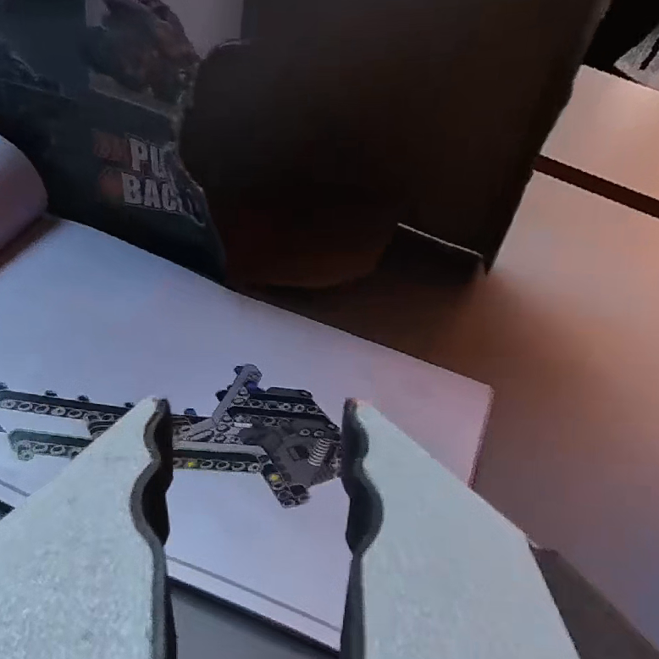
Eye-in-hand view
Assess if the spot at (210,517) is at a larger distance from the camera than the spot at (82,656). (Y/N) Y
please estimate depth for the spot at (582,308) Around 32.3 centimeters
Say which is more distant from the camera: the spot at (165,195) or the spot at (606,105). The spot at (606,105)
